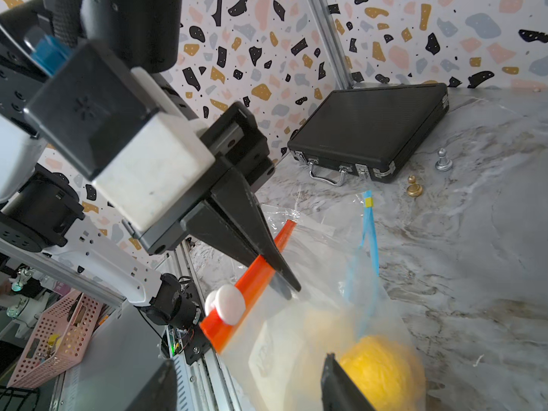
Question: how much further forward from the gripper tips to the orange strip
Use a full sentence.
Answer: The gripper's remaining advance to be level with the orange strip is 5.6 centimetres.

